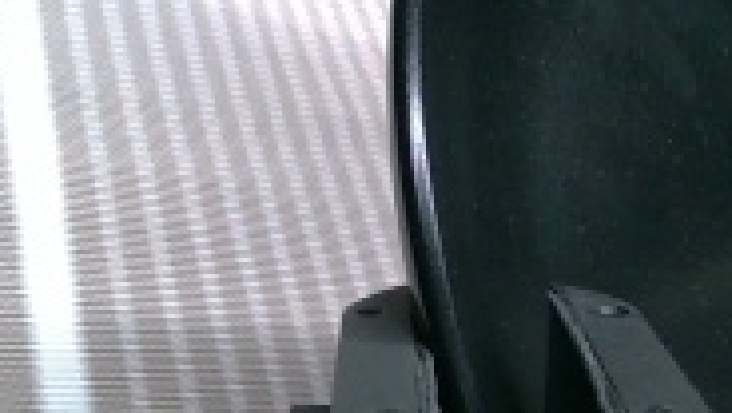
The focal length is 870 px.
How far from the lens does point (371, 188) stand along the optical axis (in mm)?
302

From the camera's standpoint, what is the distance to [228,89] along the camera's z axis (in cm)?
29.4

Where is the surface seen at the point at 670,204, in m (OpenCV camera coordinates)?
(0.065, 0.000, 0.182)

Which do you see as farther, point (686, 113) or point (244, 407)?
point (244, 407)

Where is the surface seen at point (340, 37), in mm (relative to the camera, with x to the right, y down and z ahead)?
(-10, -65, 348)

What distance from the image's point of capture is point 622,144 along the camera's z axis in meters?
0.181

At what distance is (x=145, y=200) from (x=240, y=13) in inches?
4.06

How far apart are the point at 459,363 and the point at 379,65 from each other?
268mm

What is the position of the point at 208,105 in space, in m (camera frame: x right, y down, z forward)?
(-0.050, -0.032, 0.285)

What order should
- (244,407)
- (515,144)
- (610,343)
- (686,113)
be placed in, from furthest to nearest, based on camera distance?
(244,407) > (686,113) > (515,144) > (610,343)

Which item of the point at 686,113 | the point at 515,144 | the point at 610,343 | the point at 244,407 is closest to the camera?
the point at 610,343

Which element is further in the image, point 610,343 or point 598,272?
point 598,272

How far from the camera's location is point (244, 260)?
25.3cm

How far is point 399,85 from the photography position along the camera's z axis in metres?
0.111

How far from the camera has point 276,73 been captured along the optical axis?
1.027ft

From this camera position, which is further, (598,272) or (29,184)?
(29,184)

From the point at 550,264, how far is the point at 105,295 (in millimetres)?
121

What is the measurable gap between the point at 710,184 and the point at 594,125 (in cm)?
3.5

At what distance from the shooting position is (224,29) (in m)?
0.314

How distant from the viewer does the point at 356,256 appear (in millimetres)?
277

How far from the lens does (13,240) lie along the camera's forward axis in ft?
0.716

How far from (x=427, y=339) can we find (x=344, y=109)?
0.762ft

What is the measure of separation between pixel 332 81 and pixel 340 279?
9.2 cm
